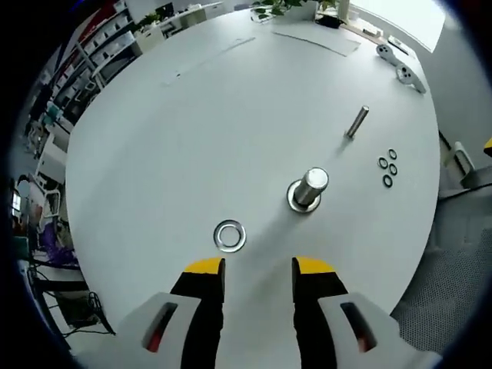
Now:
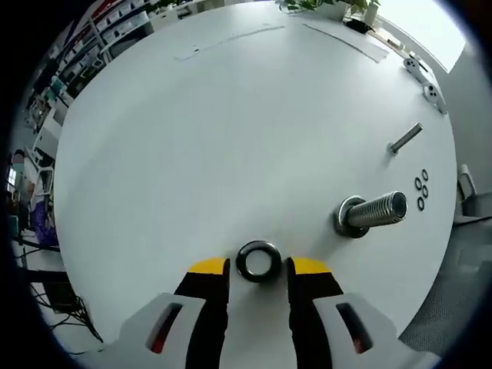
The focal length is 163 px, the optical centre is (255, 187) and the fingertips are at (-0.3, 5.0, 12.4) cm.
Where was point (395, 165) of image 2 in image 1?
[354, 149]
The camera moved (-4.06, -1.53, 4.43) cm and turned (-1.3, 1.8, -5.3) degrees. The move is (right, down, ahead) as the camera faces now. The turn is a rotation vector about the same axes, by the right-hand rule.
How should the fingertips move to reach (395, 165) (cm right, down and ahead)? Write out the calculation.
Match in image 1: (354, 149)
Lens distortion: too large to triangulate
Estimated depth ≈ 14.7 cm
Right of the camera ≈ 17.5 cm
Down from the camera ≈ -2.7 cm
Offset = (right, down, depth) - fingertips = (17.5, -2.7, 14.7) - (-0.3, 5.0, 12.4) = (17.8, -7.7, 2.3) cm
Is that point where the fingertips would close? no
